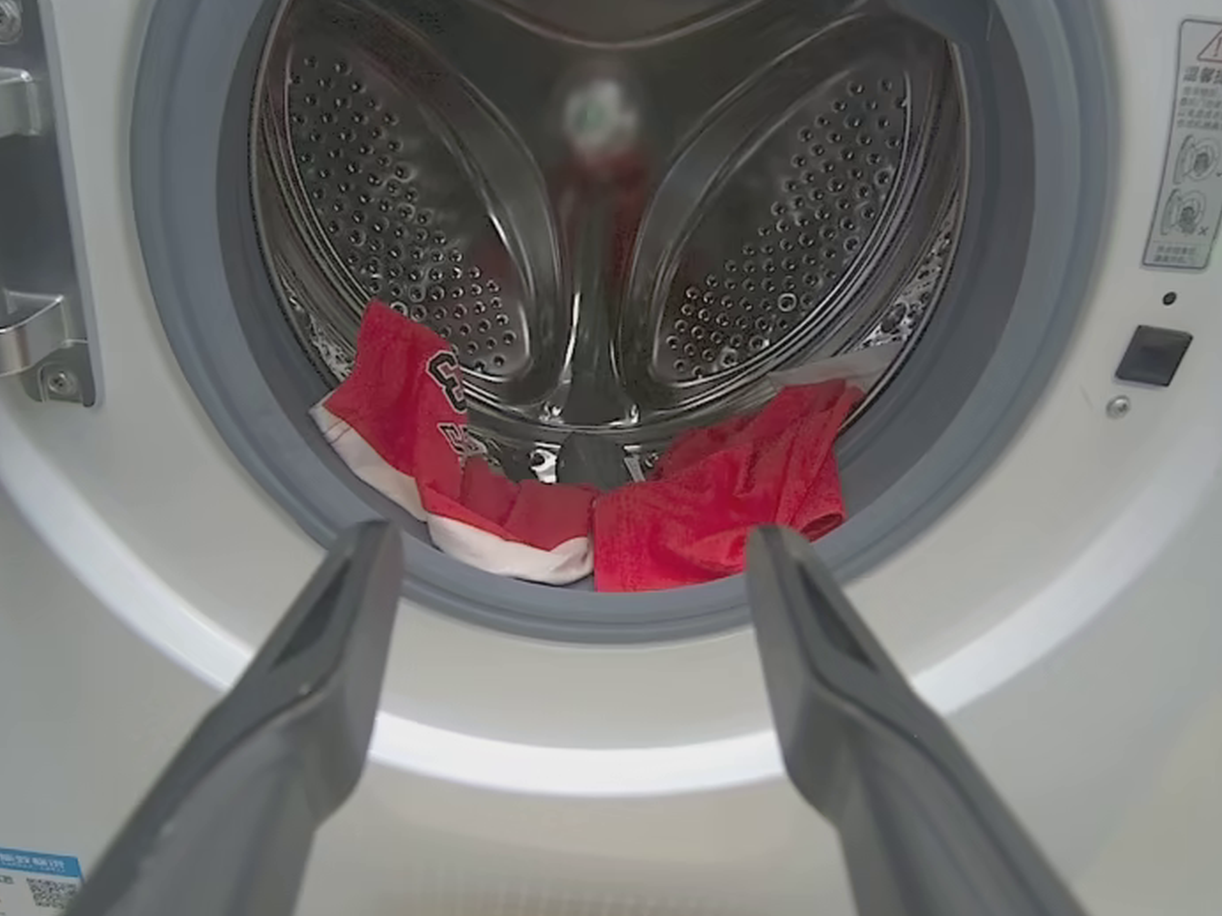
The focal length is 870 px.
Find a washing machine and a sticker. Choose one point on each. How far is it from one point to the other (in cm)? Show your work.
Washing machine: at (1023, 98), depth ≈ 25.6 cm
Sticker: at (1212, 39), depth ≈ 24.2 cm
Difference in the image plane ≈ 5.1 cm
Depth difference = 25.6 − 24.2 = 1.4 cm
Straight-line distance = √(difference in the image plane² + depth difference²) = √(5.1² + 1.4²) = 5.3 cm
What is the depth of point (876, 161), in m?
0.591
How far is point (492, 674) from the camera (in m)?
0.366
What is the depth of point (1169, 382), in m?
0.297
